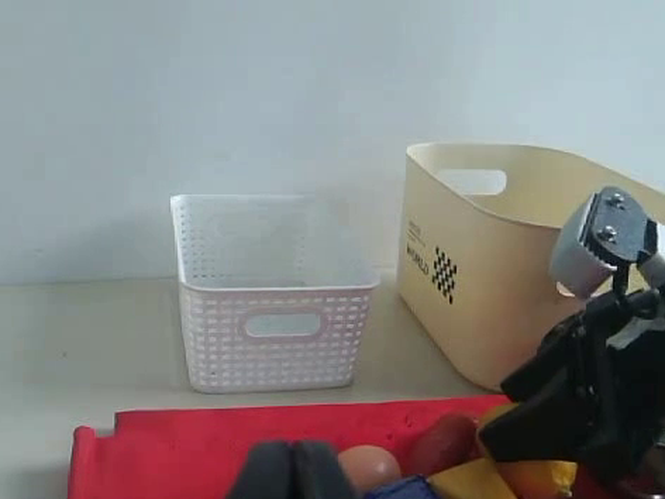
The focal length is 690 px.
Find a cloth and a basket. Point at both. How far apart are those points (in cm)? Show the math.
Cloth: pixel (150, 482), depth: about 41.1 cm
Basket: pixel (307, 309), depth: about 48.9 cm
Gap across the image: about 14.0 cm
Depth gap = 48.9 - 41.1 = 7.8 cm
Total distance = sqrt(gap across the image^2 + depth gap^2) = sqrt(14.0^2 + 7.8^2) = 16.0 cm
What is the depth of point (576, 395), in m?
0.36
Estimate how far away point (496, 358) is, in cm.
52.4
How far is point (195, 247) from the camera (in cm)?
66.4
